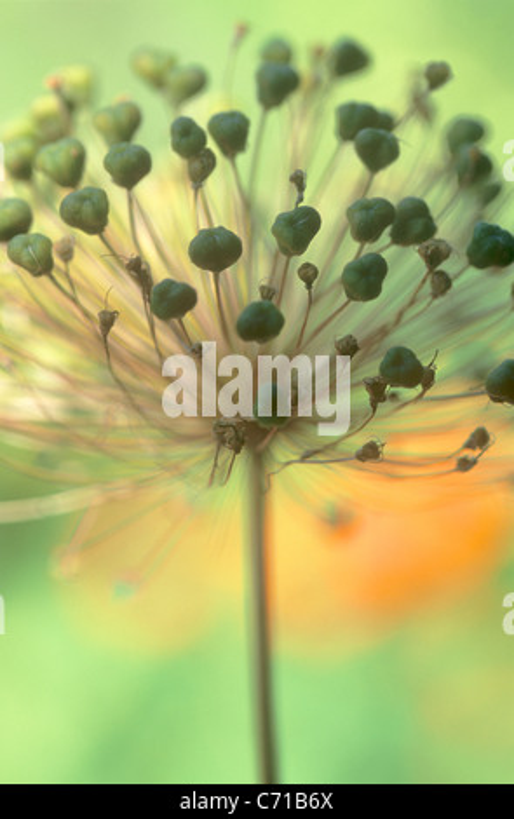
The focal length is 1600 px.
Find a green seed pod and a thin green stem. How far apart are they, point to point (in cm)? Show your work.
Green seed pod: pixel (215, 250), depth: about 21.7 cm
Thin green stem: pixel (262, 622), depth: about 23.4 cm
Difference across the image: about 5.3 cm
Depth difference = 23.4 - 21.7 = 1.7 cm
Straight-line distance = sqrt(difference across the image^2 + depth difference^2) = sqrt(5.3^2 + 1.7^2) = 5.6 cm
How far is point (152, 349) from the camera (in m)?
0.240
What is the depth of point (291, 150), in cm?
25.9
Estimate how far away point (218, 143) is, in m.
0.236
